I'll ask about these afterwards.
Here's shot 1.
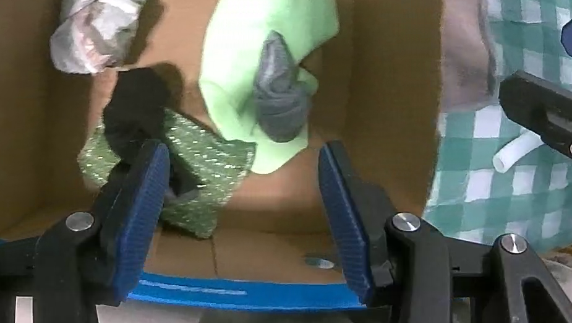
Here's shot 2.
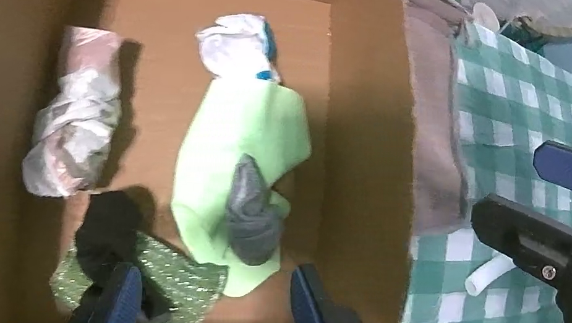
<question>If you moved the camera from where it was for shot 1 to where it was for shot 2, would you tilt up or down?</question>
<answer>up</answer>
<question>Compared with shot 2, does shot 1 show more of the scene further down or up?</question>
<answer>down</answer>
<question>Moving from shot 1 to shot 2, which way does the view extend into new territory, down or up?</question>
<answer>up</answer>
